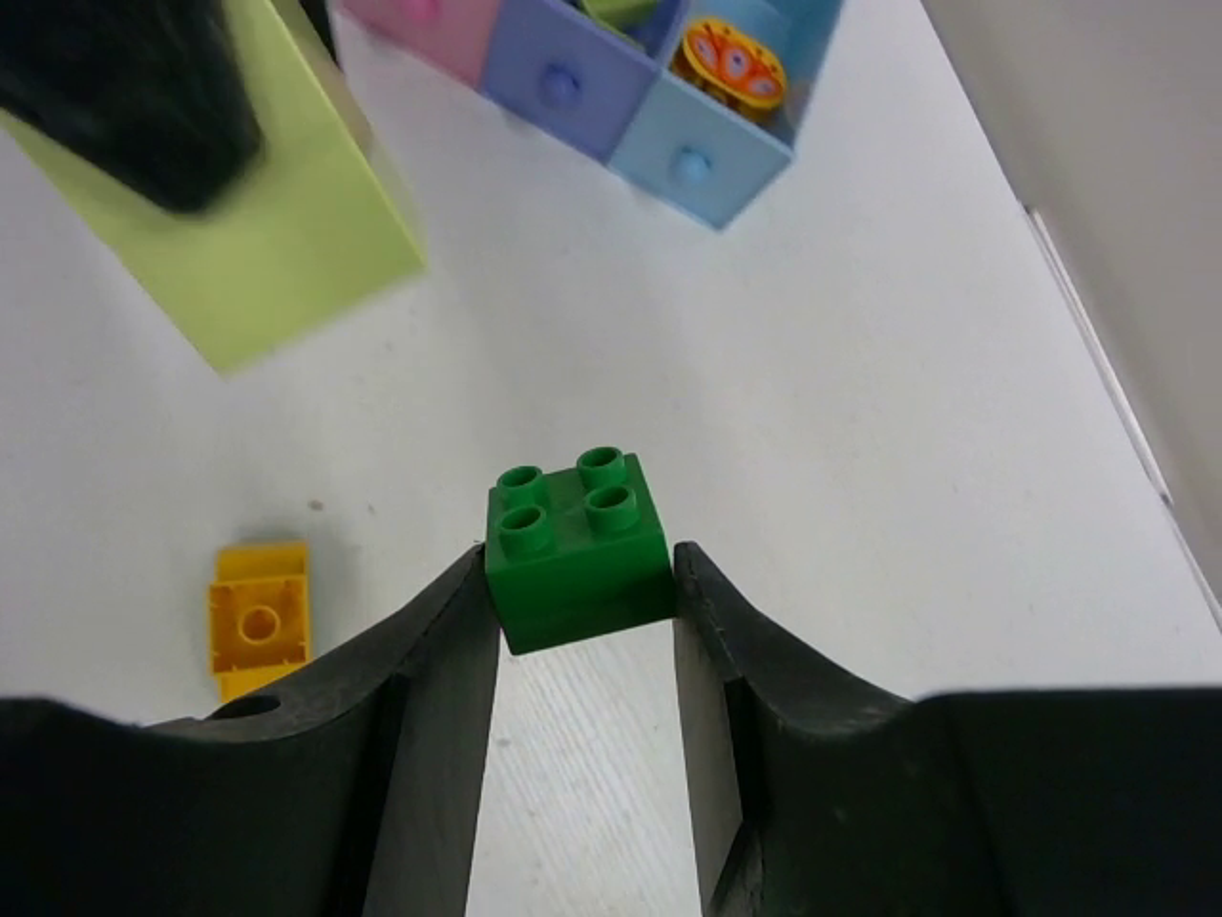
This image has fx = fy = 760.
How wide is the dark green brick at [577, 545], for grasping purposes (centimeters)? Use a full sentence.
Answer: A gripper closing on the dark green brick at [577, 545] needs an opening of about 3.1 centimetres.
Of the two, the dark green brick at [577, 545] and the tray at [631, 106], which one is farther back? Use a full sentence.
Answer: When the dark green brick at [577, 545] and the tray at [631, 106] are compared by camera distance, the farther is the tray.
Kindly provide the distance between the tray at [631, 106] and the dark green brick at [577, 545]. (in centimeters) Use a full sentence.
Answer: Between the tray at [631, 106] and the dark green brick at [577, 545], the distance is 29.2 centimetres.
